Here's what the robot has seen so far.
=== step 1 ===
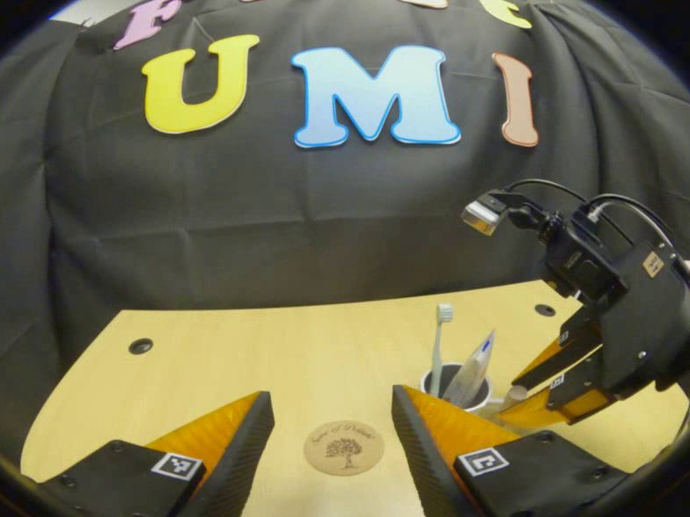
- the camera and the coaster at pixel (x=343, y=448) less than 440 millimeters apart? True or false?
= True
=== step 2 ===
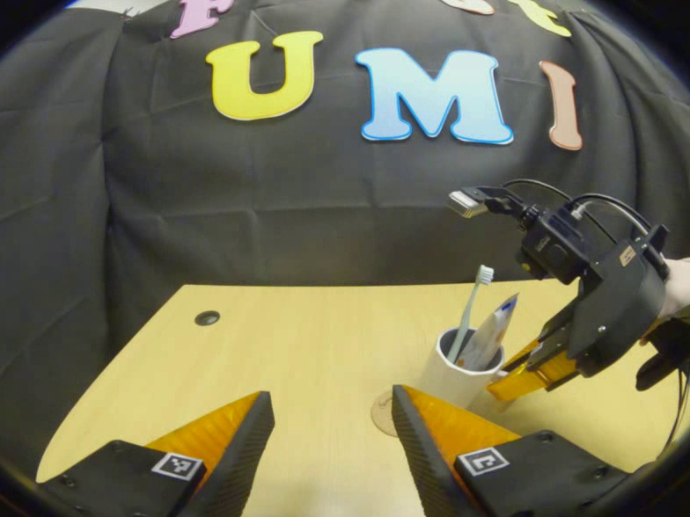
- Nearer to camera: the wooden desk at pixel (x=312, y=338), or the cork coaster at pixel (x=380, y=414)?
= cork coaster
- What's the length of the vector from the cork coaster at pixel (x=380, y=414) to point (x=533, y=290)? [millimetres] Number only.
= 639
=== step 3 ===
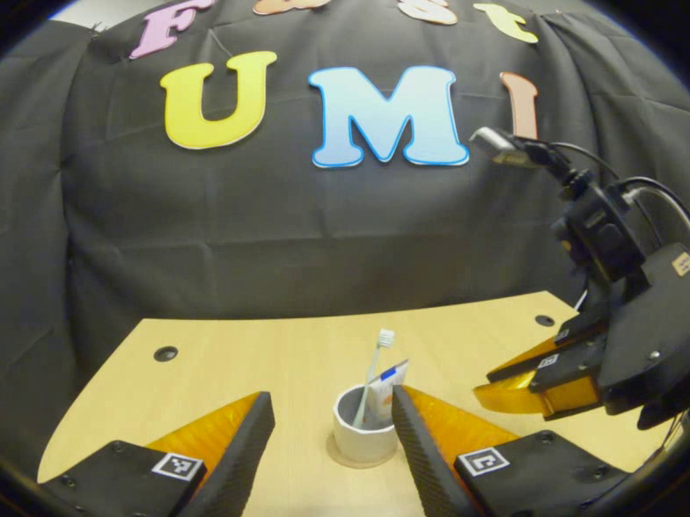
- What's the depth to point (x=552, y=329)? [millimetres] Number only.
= 597
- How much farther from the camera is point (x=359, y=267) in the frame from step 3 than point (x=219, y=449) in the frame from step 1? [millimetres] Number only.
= 702
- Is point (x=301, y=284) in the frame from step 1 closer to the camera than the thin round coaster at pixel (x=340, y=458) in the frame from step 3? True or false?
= False
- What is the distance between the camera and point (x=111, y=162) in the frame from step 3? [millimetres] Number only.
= 588
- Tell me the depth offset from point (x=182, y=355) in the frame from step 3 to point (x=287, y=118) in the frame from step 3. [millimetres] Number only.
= 118
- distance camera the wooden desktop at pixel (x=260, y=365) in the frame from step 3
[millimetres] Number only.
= 525
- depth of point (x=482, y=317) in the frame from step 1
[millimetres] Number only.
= 599
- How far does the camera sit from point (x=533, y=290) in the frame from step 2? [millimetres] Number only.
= 700
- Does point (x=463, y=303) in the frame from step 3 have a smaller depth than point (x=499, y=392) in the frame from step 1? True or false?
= False
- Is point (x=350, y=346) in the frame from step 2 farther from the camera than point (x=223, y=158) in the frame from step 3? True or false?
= False
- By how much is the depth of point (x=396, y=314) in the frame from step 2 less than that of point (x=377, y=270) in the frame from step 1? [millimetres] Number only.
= 138
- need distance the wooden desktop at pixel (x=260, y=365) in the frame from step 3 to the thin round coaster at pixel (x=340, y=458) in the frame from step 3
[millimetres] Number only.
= 289
